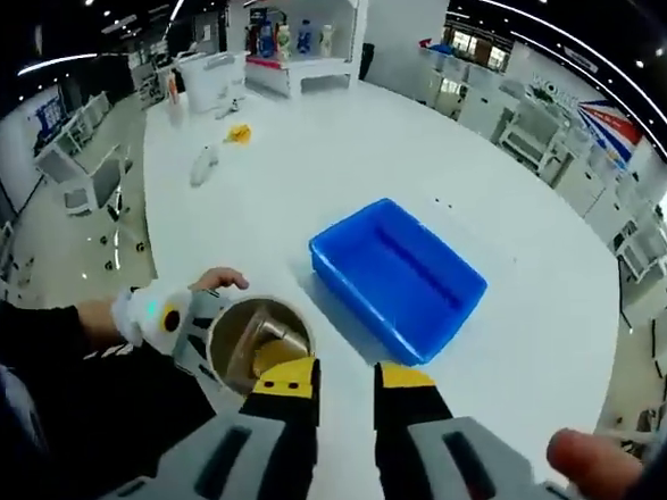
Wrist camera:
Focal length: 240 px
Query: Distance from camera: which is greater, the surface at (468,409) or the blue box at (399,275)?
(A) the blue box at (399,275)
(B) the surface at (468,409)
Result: (A)
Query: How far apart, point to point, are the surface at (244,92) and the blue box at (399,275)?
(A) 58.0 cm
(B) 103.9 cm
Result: (B)
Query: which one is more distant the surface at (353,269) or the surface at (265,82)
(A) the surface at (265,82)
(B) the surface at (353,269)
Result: (A)
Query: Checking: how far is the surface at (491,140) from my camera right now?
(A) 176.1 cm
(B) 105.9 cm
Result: (A)
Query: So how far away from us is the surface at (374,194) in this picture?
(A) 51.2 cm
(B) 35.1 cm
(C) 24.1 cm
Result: (A)
